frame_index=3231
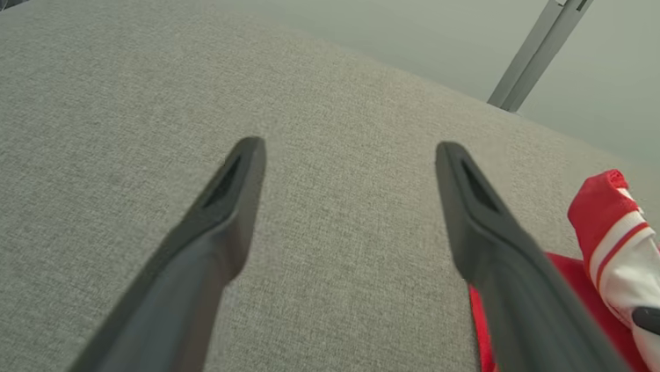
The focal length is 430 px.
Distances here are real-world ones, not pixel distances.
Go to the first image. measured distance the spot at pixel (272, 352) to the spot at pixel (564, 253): 9 inches
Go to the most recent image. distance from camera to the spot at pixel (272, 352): 8 inches
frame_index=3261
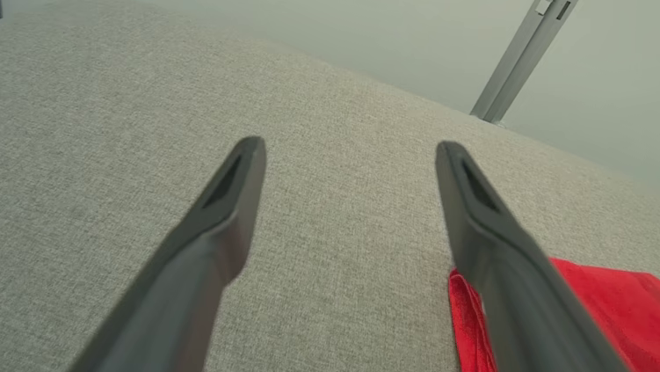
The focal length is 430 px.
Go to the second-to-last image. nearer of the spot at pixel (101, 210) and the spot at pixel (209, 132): the spot at pixel (101, 210)
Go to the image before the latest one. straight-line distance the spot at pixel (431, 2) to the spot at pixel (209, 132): 21 inches
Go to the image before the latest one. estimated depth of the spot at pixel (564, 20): 27 inches
